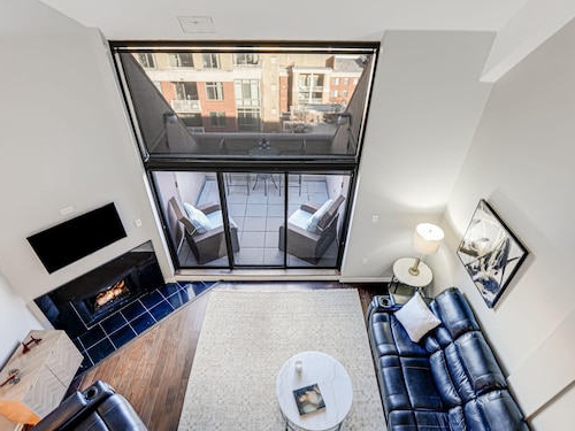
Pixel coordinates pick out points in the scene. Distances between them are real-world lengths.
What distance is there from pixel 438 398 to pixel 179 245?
4139 mm

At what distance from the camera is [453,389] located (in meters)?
3.39

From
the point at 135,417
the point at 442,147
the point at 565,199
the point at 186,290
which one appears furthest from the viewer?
the point at 186,290

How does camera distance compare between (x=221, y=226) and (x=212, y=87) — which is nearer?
(x=212, y=87)

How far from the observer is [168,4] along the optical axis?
9.19ft

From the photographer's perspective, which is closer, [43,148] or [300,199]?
[43,148]

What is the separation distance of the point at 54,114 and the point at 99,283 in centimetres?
227

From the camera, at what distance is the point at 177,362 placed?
4283mm

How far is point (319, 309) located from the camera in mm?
4899

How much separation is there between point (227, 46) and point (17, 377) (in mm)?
4122

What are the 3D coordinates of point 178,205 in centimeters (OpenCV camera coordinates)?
(-170, -16, 512)

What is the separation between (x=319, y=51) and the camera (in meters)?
3.43

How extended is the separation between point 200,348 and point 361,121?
3.61 metres

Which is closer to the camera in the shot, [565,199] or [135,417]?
[565,199]

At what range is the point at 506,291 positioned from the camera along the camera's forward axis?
321cm

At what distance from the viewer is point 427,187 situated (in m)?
4.31

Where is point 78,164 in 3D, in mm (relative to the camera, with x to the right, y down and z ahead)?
(-2321, -562, 3650)

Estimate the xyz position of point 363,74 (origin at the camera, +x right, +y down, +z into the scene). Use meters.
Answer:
(0.85, -1.56, 3.62)

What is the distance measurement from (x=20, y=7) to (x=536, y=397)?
5.41 m

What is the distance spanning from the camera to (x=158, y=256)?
499cm

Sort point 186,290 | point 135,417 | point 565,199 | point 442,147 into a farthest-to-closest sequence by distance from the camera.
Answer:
1. point 186,290
2. point 442,147
3. point 135,417
4. point 565,199

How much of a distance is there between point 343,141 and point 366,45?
1149 mm

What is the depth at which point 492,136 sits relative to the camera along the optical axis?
348cm
